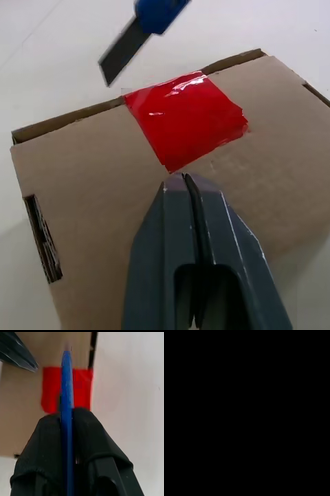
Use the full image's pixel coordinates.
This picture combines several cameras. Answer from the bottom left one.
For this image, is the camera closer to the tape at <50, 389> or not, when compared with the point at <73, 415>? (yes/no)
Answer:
No.
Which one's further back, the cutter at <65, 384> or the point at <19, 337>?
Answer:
The point at <19, 337>.
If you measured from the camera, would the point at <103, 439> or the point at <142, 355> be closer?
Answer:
The point at <103, 439>.
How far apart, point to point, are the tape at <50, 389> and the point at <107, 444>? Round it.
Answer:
Roughly 11 cm.
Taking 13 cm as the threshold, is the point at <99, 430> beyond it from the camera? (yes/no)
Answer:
No.
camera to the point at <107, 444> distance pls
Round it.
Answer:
Roughly 7 cm.
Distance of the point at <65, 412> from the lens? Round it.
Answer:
Roughly 8 cm.
